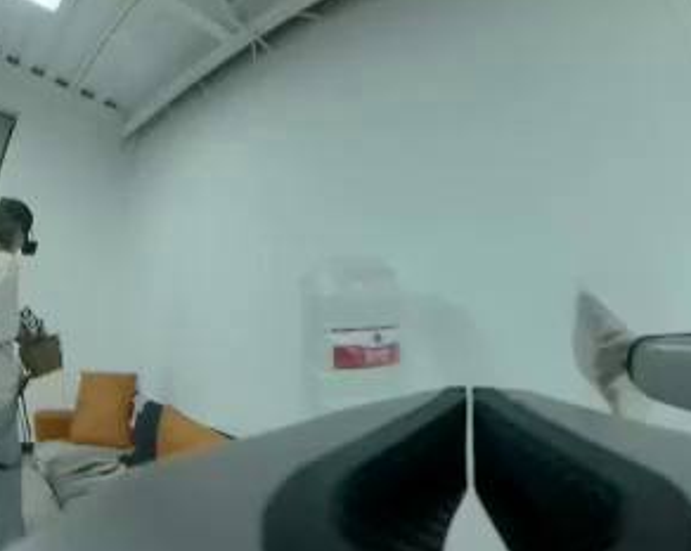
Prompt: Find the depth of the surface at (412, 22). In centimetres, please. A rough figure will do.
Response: 128 cm

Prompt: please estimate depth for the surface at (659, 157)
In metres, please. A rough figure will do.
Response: 0.65 m

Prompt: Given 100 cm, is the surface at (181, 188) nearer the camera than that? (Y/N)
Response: N

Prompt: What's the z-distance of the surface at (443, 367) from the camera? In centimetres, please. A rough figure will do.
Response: 103 cm

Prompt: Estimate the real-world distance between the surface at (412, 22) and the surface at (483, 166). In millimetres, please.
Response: 807 mm

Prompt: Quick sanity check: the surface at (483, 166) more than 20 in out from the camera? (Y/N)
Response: Y

